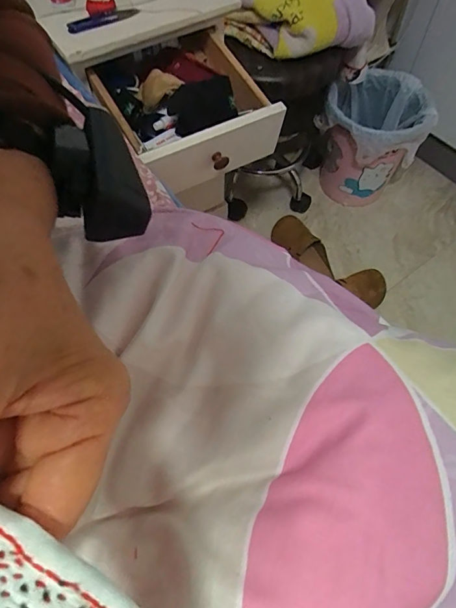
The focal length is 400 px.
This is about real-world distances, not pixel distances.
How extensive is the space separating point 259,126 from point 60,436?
60.0cm

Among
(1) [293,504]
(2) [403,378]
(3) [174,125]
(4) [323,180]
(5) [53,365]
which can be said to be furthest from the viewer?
(4) [323,180]

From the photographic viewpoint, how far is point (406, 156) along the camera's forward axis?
987mm

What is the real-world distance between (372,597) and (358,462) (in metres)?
0.056

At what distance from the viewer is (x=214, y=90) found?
644 mm

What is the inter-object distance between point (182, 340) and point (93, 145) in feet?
0.391

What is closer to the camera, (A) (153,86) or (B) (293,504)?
(B) (293,504)

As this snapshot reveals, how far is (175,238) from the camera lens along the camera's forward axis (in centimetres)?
28.5

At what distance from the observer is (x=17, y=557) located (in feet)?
0.369

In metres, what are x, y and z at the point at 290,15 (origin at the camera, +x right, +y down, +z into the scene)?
(0.110, -0.507, 0.706)

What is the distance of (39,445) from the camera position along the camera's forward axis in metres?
0.134

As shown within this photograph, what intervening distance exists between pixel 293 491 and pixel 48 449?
0.123 m

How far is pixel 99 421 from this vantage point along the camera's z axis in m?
0.137

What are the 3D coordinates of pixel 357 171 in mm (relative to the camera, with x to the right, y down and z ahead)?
(330, -339, 1022)

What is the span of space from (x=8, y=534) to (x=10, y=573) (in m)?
0.010

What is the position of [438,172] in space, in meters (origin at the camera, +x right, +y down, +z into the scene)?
(0.618, -0.387, 1.179)

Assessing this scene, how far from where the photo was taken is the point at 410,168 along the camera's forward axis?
1.203 metres

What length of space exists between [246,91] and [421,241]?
2.210 ft

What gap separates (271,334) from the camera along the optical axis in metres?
0.249

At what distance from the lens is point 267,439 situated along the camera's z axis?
22.0 centimetres

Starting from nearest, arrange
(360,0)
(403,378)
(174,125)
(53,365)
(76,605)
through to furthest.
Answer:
(76,605), (53,365), (403,378), (174,125), (360,0)

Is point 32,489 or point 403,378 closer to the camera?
point 32,489

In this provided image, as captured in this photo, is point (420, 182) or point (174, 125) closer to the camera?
point (174, 125)
